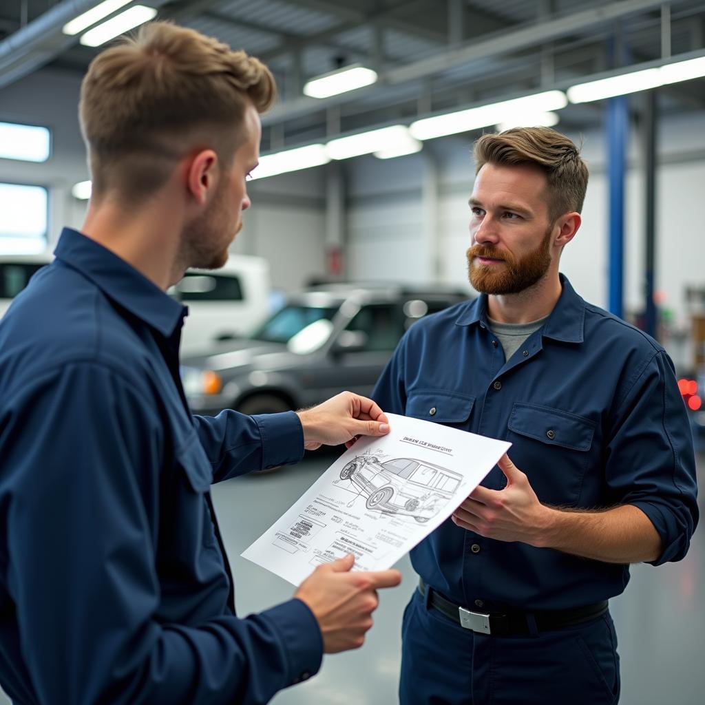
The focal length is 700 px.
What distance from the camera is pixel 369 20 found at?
915 cm

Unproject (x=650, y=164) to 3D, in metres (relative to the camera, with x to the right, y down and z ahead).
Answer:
(3.24, -2.04, 7.62)

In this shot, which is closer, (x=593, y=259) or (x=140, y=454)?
(x=140, y=454)

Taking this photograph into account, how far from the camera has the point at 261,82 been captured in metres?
1.11

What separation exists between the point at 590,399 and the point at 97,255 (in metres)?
1.10

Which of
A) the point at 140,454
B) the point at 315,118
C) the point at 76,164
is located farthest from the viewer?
the point at 315,118

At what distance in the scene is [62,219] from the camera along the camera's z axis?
12.5m

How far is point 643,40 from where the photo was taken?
33.7 feet

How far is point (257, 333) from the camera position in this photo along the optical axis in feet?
22.8

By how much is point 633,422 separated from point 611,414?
0.16 feet

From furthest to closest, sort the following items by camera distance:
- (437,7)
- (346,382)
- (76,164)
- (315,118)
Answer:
1. (315,118)
2. (76,164)
3. (437,7)
4. (346,382)

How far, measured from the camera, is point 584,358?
5.37 feet

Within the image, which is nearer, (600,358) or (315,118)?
(600,358)

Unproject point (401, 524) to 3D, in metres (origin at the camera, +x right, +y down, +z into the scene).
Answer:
(0.09, 0.30, 1.23)

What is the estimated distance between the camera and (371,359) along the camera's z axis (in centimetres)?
661

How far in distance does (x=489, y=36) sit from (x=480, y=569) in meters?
8.06

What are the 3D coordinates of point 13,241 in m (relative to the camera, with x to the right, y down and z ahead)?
(-5.89, -1.92, 12.17)

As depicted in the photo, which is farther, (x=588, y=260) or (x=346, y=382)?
(x=588, y=260)

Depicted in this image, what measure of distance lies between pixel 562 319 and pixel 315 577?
3.10ft

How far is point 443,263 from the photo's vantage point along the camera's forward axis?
1572 centimetres

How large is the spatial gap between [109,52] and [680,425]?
1.36m

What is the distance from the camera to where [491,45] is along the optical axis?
22.5 ft

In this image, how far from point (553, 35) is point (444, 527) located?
236 inches
